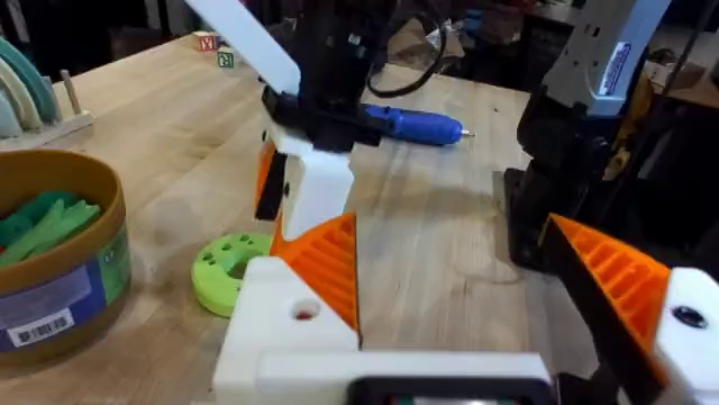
Depth to pixel (325, 93), please. I need it in meters. 0.261 meters
What's the as-the-crow-flies distance from pixel (325, 93) to pixel (89, 336)? I need it in meters. 0.241 meters
What depth does the camera see pixel (225, 131) at? I need it in meters. 0.587 meters
So is pixel (618, 21) further from the camera than 0.2 meters, would you say? Return a boolean. true
For this image, determine the depth of pixel (166, 46). I need it in meters. 0.844 meters
